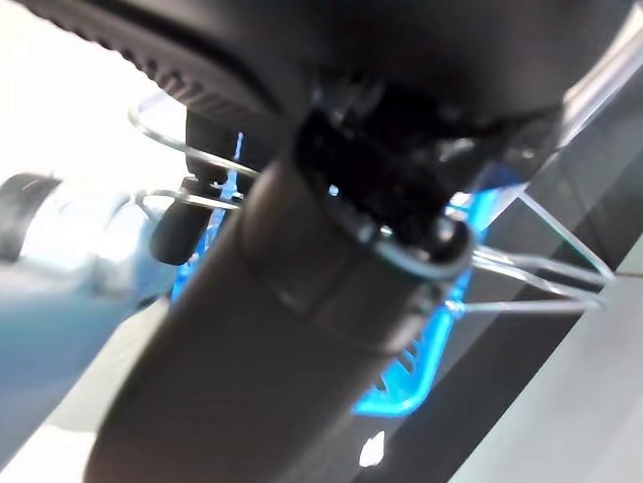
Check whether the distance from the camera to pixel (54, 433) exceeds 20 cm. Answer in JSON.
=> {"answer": true}
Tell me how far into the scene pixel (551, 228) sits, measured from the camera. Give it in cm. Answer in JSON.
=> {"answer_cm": 51.7}
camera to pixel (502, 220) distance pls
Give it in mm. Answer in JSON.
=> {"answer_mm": 481}
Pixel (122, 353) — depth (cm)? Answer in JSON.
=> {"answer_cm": 40.9}
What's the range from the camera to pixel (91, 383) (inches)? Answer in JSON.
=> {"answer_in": 15.8}
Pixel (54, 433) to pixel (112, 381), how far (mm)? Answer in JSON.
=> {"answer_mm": 105}
